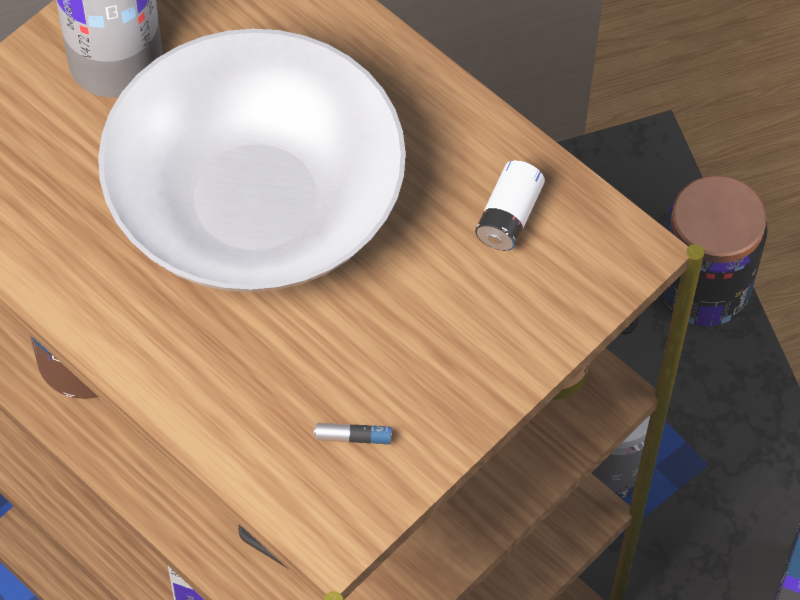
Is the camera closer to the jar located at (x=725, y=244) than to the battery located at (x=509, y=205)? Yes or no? no
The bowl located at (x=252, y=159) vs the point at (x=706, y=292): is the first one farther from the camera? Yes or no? no
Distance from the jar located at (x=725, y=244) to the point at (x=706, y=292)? Estimated: 0.2 feet.
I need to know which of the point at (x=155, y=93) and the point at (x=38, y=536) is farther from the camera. I'd go with the point at (x=38, y=536).
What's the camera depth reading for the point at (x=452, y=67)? I'd say 5.2 feet.
